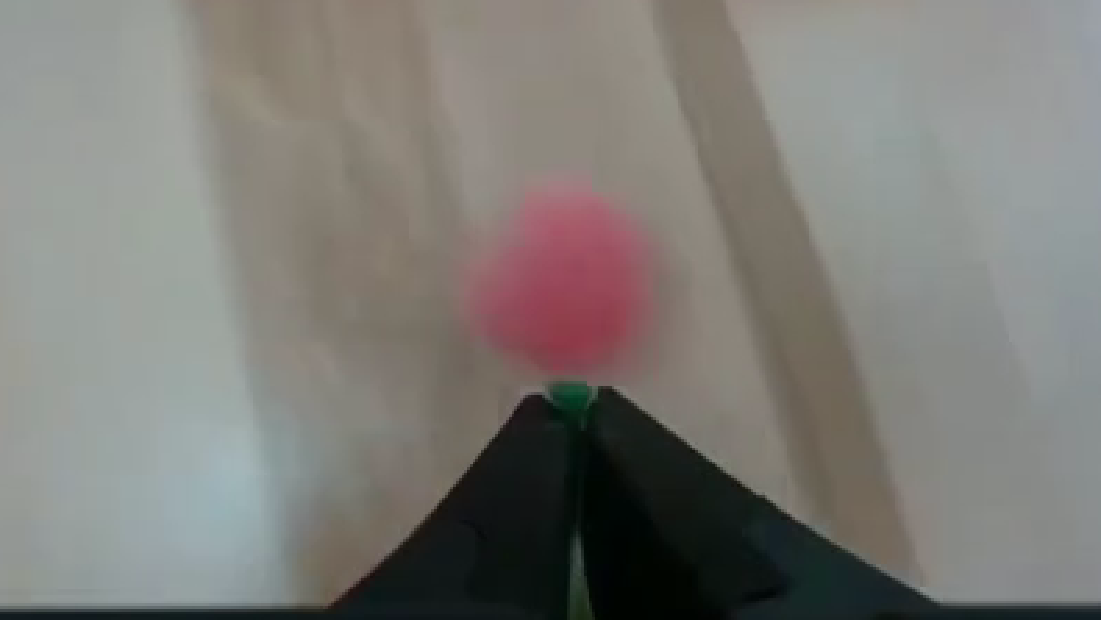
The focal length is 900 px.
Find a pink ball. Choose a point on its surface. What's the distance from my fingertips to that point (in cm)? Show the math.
Where the fingertips would meet: pixel (568, 430), depth ≈ 11.0 cm
Pink ball: pixel (560, 282), depth ≈ 16.5 cm
Forward = object depth - fingertip depth = 16.5 - 11.0 = 5.5 cm
Right of the fingertips ≈ 0.4 cm
Down from the fingertips ≈ -1.7 cm
Distance = √(forward² + right² + down²) = √(5.5² + 0.4² + (-1.7)²) = 5.8 cm
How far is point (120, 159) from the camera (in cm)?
17.5
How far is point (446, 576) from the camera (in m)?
0.062
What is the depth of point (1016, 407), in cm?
15.6
